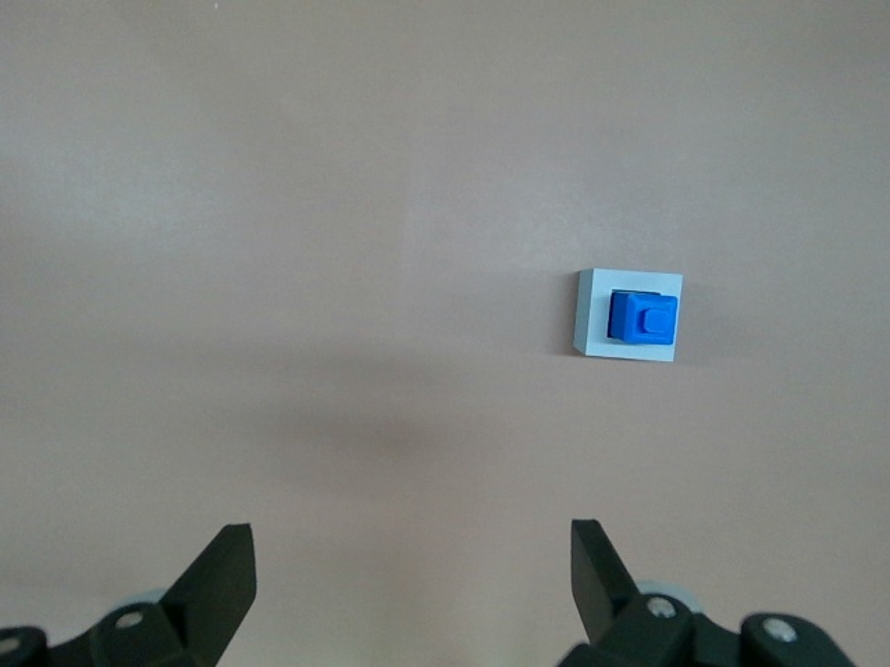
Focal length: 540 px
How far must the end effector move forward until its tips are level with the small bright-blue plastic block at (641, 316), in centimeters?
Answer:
Looks like 36.8 cm.
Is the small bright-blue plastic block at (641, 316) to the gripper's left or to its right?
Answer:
For the small bright-blue plastic block at (641, 316), it's right.
